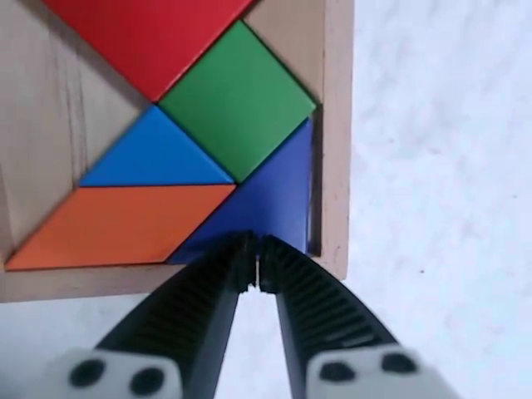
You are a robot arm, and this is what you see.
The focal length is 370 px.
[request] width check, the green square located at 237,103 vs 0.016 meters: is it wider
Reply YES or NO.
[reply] YES
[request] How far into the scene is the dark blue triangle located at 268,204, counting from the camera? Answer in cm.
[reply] 12.2 centimeters
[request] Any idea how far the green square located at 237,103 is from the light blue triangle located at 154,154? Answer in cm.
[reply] 2.9 centimeters
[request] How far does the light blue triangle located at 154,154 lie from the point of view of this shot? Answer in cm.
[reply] 11.3 centimeters
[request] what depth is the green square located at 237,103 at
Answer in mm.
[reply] 113 millimeters
